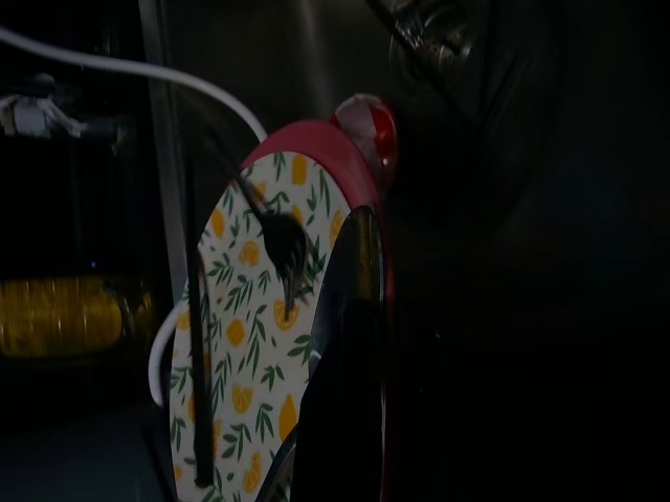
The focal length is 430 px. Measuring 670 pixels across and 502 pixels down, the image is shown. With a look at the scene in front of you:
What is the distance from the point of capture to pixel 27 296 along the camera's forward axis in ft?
1.203

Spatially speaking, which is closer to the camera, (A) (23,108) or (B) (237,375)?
(B) (237,375)

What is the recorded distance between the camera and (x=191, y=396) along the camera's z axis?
0.221 meters

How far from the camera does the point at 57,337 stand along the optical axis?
368 mm

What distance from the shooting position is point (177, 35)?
45.3 centimetres

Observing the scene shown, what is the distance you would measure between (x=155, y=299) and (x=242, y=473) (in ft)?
0.765

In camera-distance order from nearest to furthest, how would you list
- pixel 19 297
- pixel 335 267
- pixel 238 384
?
pixel 335 267, pixel 238 384, pixel 19 297

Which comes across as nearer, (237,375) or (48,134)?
(237,375)

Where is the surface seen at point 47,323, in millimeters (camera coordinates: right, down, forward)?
(-252, 62, 367)

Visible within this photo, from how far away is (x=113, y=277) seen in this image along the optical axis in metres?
0.395

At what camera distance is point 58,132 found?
0.407m

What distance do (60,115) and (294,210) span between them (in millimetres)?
352

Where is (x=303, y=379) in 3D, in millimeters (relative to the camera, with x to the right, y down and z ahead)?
(-13, 48, 161)

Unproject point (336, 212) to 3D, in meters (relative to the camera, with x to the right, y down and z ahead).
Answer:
(-0.001, -0.014, 0.153)

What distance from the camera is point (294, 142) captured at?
0.572 ft

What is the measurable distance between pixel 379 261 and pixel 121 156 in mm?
393

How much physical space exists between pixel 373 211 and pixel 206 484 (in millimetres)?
178

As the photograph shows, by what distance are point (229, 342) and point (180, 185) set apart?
24.9 cm

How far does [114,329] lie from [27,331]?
66 mm

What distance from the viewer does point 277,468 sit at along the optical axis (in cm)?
16.2

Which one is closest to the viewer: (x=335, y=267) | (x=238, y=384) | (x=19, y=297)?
(x=335, y=267)

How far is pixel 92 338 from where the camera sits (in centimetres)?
37.6
